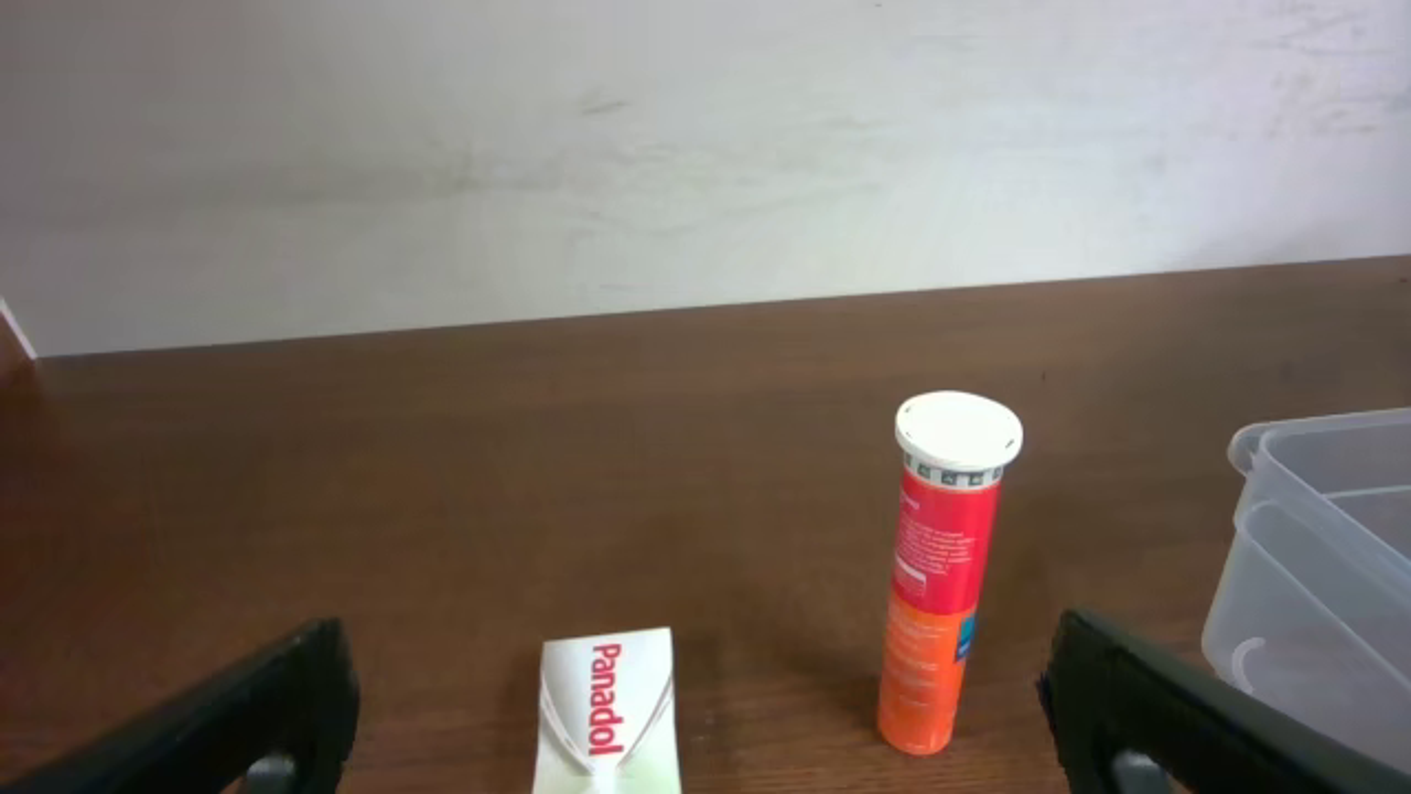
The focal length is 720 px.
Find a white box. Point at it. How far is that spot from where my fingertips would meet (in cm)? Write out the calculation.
Where the fingertips would meet: pixel (699, 652), depth ≈ 9.5 cm
White box: pixel (605, 673), depth ≈ 26.2 cm
Forward = object depth − fingertip depth = 26.2 − 9.5 = 16.7 cm
Right of the fingertips ≈ -3.6 cm
Down from the fingertips ≈ 6.7 cm
Straight-line distance = √(forward² + right² + down²) = √(16.7² + (-3.6)² + 6.7²) = 18.4 cm
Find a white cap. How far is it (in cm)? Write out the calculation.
Position in the image: (957, 431)
Opposite edges: (896, 431), (1021, 431)
Apparent size = 1021 − 896 = 125 px
True size ≈ 3.5 cm
Distance = focal length × true size / apparent size = 720 × 3.5 / 125 = 20.2 cm
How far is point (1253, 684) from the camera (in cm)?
26.9
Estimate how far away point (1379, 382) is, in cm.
45.9
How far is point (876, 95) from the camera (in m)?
0.552
